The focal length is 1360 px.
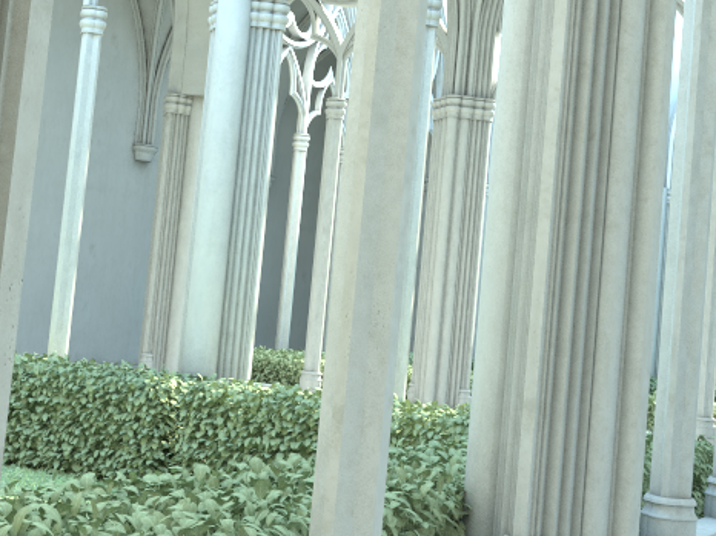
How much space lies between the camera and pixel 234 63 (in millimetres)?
11117

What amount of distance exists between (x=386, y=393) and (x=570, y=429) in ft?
4.79

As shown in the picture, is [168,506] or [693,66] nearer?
[168,506]

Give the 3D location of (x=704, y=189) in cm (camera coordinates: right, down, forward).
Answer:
(167, -38, 658)

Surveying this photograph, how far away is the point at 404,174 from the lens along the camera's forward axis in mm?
3628

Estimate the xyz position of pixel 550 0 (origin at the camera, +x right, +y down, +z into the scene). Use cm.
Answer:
(70, -98, 494)

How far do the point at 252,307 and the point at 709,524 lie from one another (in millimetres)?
4825

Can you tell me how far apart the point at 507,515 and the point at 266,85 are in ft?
22.6

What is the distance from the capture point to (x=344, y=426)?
3.58 meters

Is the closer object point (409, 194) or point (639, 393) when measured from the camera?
point (409, 194)

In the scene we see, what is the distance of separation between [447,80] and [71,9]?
8.36 m

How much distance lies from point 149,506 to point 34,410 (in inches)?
265

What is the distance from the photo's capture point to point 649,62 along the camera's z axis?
5.01 m

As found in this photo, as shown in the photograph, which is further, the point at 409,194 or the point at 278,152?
the point at 278,152

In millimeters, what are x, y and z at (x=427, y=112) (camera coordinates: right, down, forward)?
(545, -1212, 10589)

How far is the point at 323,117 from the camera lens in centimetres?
2881

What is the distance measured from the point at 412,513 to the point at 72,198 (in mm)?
7838

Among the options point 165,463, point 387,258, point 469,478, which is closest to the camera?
point 387,258

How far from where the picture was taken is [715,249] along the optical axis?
1402 cm

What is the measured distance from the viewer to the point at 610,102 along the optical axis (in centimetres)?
495

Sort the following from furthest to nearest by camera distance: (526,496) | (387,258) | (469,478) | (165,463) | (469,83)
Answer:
1. (469,83)
2. (165,463)
3. (469,478)
4. (526,496)
5. (387,258)

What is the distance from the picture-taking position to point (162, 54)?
76.1ft

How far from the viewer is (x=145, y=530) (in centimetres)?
389
